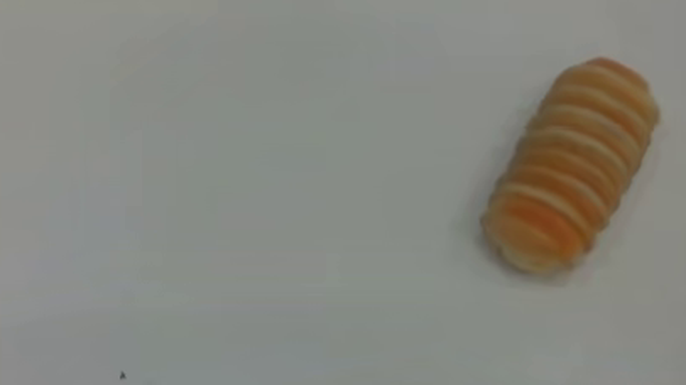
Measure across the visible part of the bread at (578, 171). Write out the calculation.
True span ≈ 6.3 cm
Edges: (520, 138), (620, 195)
Apparent span = √((620 − 520)² + (195 − 138)²) = 115 px
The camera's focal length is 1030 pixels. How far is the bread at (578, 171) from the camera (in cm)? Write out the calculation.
Depth = focal length × true span ÷ apparent span = 1030 × 6.3 ÷ 115 = 56.4 cm
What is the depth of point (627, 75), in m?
0.588
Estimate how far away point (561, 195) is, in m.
0.538
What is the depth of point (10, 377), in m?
0.531
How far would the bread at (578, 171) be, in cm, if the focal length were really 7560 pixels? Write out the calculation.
Depth = focal length × true span ÷ apparent span = 7560 × 6.3 ÷ 115 = 414.2 cm
